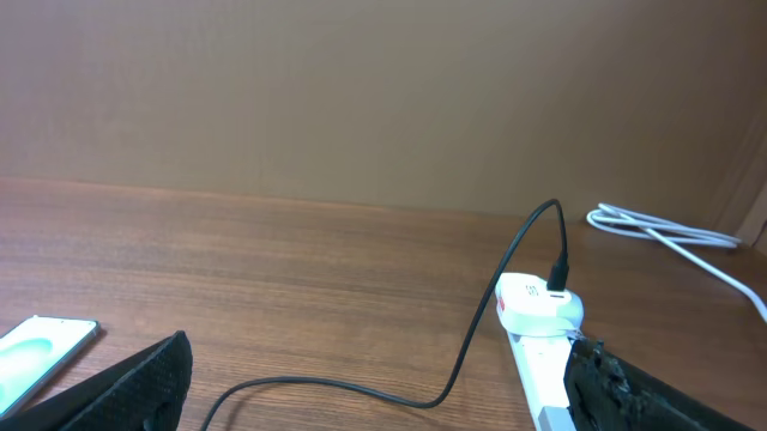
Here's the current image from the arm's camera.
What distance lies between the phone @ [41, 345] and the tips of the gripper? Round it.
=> It measures 37 cm.
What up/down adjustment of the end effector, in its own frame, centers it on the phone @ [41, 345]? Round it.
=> You'd move 16 cm down.
